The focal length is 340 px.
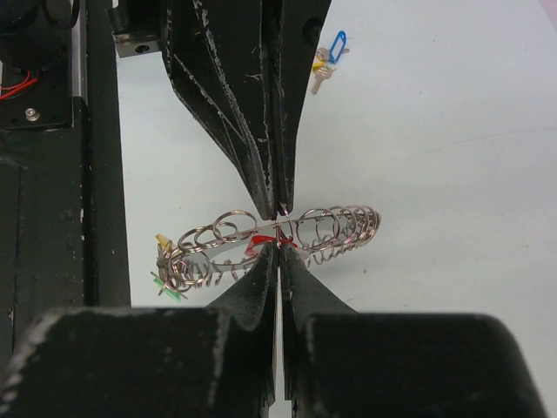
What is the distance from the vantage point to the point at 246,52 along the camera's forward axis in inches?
4.60

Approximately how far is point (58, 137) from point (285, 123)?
35.3 cm

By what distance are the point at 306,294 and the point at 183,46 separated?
0.11m

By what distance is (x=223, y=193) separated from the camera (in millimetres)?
385

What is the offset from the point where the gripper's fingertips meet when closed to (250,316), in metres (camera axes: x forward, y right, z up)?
(-0.076, -0.006, -0.006)

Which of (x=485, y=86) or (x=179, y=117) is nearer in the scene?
(x=179, y=117)

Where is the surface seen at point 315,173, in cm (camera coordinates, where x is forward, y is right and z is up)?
(41.6, 4.0, 4.5)

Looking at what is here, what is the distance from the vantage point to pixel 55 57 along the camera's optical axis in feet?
1.31

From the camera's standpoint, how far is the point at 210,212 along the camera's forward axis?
37.5 centimetres

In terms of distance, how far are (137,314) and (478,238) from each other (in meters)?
0.46

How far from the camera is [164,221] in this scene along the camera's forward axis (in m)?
0.36

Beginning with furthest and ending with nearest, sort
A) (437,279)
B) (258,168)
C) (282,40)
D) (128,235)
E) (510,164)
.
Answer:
(510,164) → (437,279) → (128,235) → (258,168) → (282,40)

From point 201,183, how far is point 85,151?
0.14 metres

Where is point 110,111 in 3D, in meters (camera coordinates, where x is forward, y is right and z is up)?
(0.407, -0.208, 0.119)

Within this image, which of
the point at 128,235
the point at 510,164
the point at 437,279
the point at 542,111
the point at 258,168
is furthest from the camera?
the point at 542,111

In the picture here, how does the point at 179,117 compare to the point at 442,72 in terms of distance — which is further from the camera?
the point at 442,72

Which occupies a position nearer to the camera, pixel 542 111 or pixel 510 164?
pixel 510 164

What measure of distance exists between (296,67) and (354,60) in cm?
40.9

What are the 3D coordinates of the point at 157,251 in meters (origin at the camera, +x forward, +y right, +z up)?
(0.353, -0.130, -0.042)

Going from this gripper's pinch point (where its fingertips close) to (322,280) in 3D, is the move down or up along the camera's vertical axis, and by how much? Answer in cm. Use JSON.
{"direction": "down", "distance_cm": 5.9}

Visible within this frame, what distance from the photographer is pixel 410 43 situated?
20.25 inches

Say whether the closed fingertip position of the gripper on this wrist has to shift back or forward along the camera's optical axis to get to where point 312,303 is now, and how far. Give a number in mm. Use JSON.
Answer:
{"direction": "back", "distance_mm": 67}

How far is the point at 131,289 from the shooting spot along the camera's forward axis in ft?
1.11

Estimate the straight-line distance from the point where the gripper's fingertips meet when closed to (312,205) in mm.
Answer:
253

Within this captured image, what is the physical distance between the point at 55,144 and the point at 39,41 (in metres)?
0.11

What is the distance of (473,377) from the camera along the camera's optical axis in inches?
1.19

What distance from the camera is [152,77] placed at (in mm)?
428
